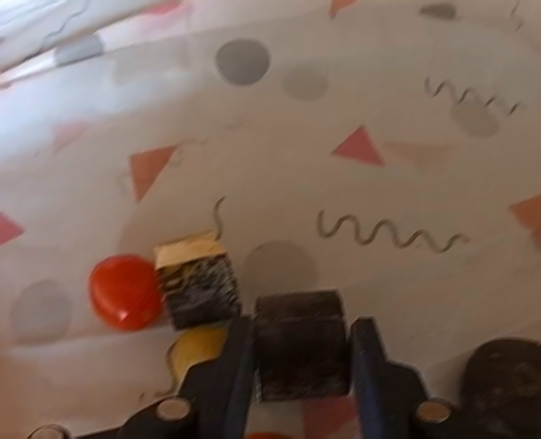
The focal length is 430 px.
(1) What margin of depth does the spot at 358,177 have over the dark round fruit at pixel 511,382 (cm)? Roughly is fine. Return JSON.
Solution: {"estimate_cm": 7}
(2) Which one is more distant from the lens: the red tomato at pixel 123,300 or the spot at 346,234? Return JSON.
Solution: {"estimate": "spot at 346,234"}
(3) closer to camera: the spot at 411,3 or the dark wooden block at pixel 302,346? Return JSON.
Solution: {"estimate": "dark wooden block at pixel 302,346"}
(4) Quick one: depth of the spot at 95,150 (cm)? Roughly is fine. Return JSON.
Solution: {"estimate_cm": 21}
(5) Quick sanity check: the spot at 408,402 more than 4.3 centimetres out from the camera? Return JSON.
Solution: {"estimate": true}
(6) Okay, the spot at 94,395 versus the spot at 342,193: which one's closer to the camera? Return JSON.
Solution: {"estimate": "spot at 94,395"}
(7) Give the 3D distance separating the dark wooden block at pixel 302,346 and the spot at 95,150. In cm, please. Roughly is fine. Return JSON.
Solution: {"estimate_cm": 15}
